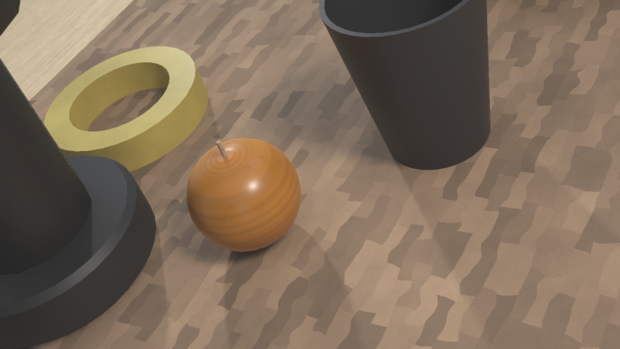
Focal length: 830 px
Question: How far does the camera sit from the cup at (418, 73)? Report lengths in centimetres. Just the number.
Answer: 41.1

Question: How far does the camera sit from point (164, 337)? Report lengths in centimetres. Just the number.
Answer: 43.5

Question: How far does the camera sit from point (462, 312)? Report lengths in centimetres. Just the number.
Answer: 39.0

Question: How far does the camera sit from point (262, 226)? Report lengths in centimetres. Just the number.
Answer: 43.1

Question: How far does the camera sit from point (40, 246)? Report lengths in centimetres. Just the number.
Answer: 44.8

